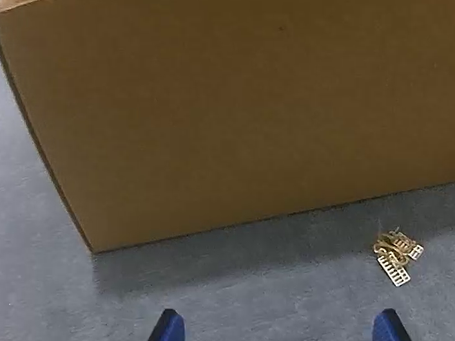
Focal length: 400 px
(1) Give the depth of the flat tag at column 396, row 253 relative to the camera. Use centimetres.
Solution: Maybe 16.6 cm.
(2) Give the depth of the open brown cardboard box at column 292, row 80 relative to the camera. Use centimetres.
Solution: Maybe 12.2 cm.
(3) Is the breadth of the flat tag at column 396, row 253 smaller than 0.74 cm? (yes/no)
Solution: no
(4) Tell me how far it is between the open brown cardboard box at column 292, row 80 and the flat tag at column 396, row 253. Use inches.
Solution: Around 3.4 in.
